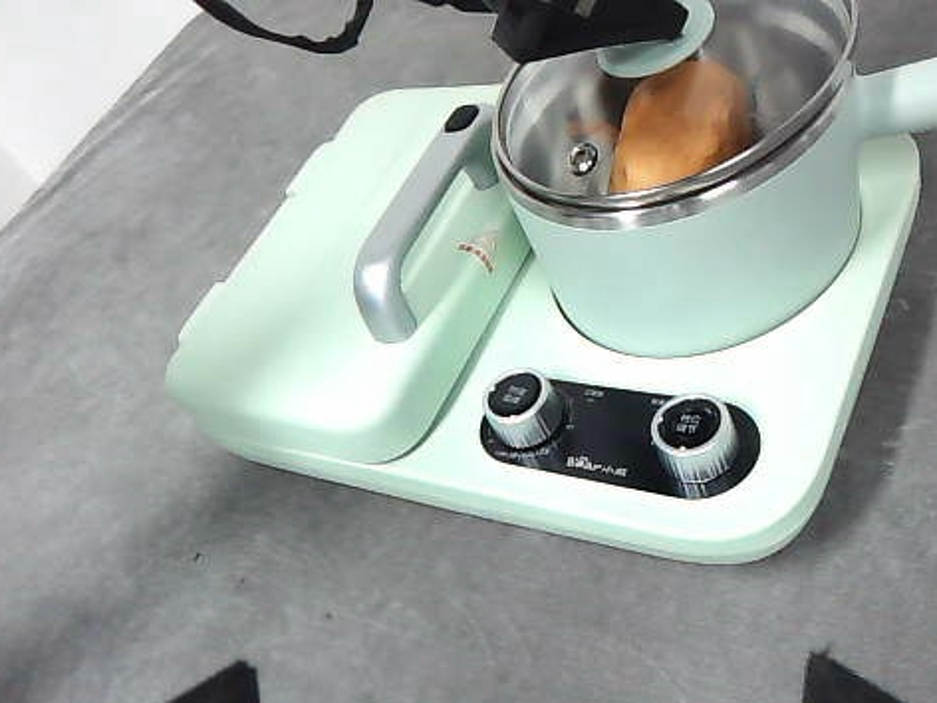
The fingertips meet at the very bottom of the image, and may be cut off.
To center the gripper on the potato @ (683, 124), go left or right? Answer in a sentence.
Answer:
Aligning the TCP with the potato @ (683, 124) requires a shift to the right.
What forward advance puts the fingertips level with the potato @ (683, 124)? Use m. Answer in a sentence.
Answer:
The axial distance from the jaws to the potato @ (683, 124) is 0.296 meters.
